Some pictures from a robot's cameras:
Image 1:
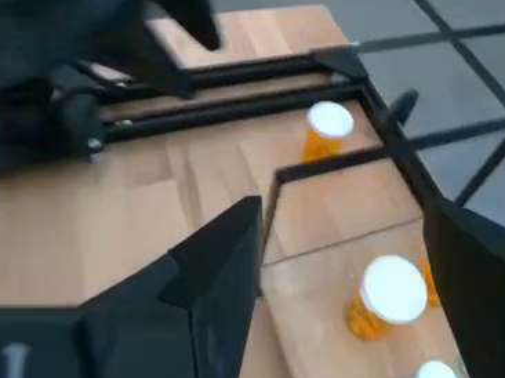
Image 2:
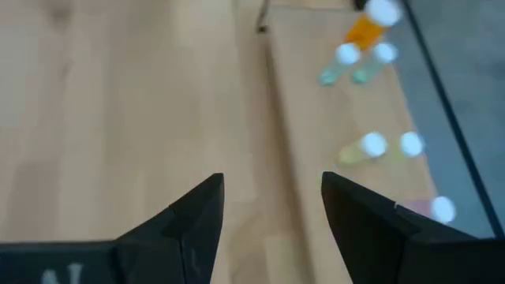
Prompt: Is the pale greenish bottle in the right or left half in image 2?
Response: Right

